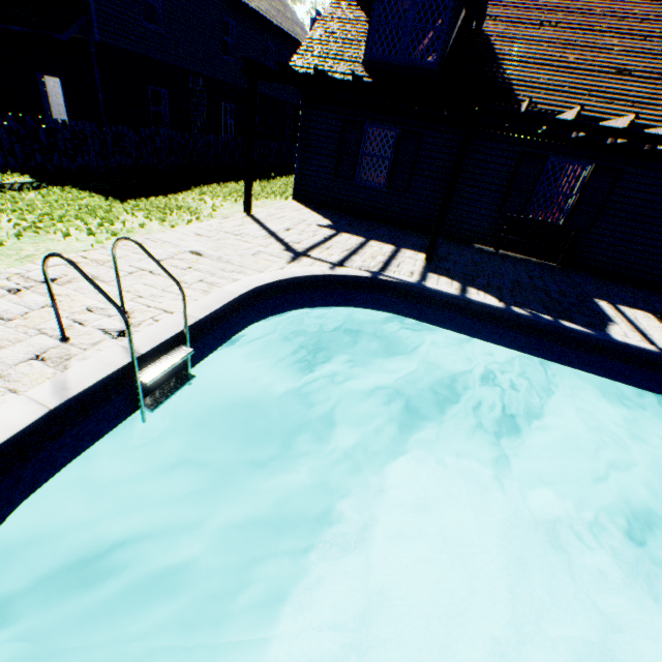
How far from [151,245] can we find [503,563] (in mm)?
7310

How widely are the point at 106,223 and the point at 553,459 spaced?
9836mm

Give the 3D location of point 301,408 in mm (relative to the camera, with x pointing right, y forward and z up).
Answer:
(-579, 6496, -1512)

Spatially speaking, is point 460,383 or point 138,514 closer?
point 138,514

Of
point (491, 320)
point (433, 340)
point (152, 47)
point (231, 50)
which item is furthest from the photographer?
point (231, 50)

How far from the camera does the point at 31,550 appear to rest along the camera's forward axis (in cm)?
275

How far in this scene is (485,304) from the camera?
19.1 ft

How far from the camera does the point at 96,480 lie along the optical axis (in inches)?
128

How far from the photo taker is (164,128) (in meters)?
15.0

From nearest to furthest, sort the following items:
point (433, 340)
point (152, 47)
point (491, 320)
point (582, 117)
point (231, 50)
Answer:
point (491, 320) < point (433, 340) < point (582, 117) < point (152, 47) < point (231, 50)

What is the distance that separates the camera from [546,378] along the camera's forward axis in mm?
6074

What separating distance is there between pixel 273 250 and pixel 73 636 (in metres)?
5.82

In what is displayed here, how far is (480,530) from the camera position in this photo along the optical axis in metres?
4.95

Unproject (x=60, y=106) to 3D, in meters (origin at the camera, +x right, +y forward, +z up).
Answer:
(-15.59, 19.08, 12.97)

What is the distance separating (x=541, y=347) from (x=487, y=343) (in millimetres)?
865

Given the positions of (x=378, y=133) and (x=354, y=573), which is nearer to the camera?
(x=354, y=573)

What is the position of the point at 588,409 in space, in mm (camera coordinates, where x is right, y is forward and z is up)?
(4711, 6066, -1431)

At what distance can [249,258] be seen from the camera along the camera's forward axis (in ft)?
19.6

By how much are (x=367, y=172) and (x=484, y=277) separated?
17.9 ft

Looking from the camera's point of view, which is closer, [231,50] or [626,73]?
[626,73]

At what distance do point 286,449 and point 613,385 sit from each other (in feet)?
18.9

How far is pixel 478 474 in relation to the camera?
5.83 meters

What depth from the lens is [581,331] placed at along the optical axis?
5512 millimetres
